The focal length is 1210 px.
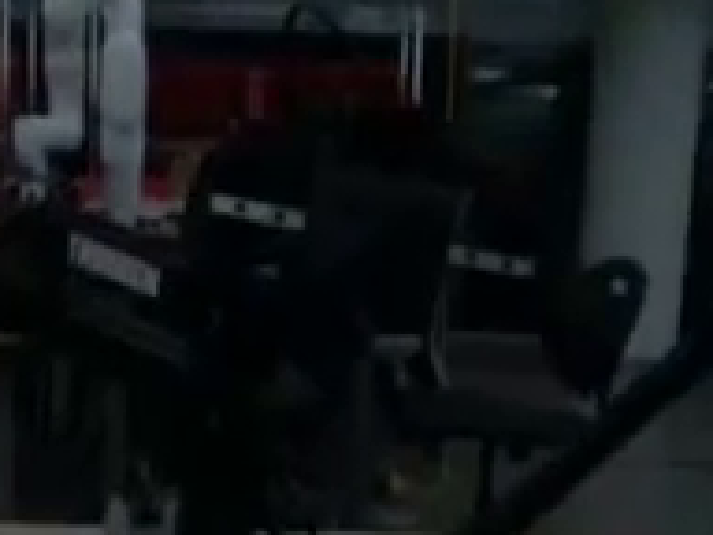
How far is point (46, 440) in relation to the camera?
128.80 inches

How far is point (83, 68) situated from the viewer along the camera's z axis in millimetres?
2792

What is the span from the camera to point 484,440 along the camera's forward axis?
2.84 m

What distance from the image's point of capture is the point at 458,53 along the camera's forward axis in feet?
16.98

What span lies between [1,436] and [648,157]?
3105 mm

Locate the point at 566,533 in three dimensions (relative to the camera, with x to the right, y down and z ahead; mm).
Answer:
(159, 205, 931)

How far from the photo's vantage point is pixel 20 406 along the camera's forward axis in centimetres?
321.8

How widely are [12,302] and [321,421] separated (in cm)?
26.9

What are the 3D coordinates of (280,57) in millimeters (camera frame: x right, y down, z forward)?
(-327, -846, 5066)

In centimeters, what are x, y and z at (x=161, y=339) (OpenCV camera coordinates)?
(-12.8, 4.8, 78.1)

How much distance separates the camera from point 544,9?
5.21 m

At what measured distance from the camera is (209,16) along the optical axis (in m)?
5.02

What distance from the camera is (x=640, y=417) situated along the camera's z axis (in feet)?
2.55

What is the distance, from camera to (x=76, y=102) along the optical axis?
2.82m

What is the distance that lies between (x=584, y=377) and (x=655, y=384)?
2.19 m
